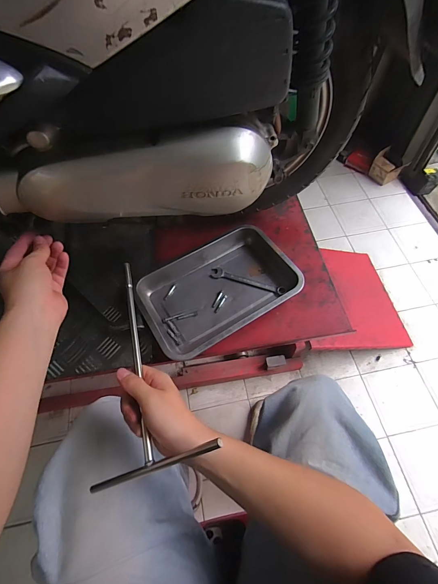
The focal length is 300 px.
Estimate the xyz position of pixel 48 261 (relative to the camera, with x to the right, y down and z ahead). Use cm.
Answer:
(-24.3, -4.3, 43.1)

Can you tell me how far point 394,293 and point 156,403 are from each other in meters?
1.168

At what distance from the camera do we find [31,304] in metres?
0.360

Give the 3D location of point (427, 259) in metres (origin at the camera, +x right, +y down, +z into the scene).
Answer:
(0.923, -0.144, 1.302)

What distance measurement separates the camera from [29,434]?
32.7 cm

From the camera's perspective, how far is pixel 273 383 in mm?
1049

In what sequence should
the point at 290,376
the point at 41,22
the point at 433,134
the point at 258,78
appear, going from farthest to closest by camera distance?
the point at 433,134 → the point at 290,376 → the point at 258,78 → the point at 41,22

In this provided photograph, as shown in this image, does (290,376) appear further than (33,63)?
Yes

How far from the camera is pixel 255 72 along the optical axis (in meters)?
0.327

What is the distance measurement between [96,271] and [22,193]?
283 mm

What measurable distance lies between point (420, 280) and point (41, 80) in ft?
4.645

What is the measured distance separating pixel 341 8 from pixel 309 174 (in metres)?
0.252

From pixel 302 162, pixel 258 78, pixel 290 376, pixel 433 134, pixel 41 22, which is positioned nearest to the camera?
pixel 41 22

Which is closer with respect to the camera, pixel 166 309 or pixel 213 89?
pixel 213 89

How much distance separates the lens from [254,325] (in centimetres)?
59.2

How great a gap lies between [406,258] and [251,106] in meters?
1.228

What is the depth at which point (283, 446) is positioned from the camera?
17.76 inches

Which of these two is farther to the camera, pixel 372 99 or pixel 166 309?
pixel 372 99

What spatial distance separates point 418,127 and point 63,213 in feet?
5.284

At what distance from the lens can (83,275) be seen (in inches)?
25.32

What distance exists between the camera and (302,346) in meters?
0.922

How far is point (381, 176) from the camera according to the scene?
1.510m

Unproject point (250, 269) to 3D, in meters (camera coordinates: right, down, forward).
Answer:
(0.072, -0.050, 0.673)
